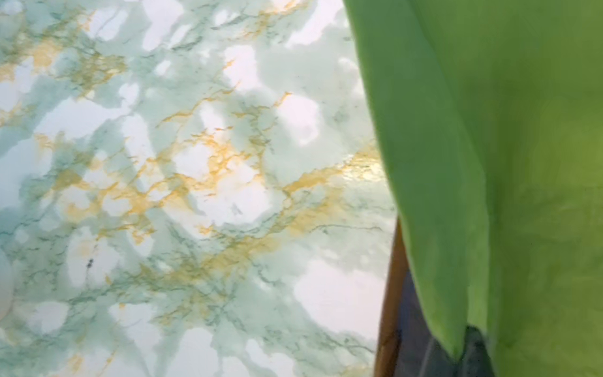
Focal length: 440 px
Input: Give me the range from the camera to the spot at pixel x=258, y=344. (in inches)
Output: I'd say 12.4 inches.
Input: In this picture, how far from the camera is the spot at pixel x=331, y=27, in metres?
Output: It's about 0.255 metres away.
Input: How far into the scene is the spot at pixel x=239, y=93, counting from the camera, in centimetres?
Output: The camera is 30.4 centimetres from the spot at pixel x=239, y=93.
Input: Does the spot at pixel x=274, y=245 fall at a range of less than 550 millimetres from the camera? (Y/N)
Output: Y
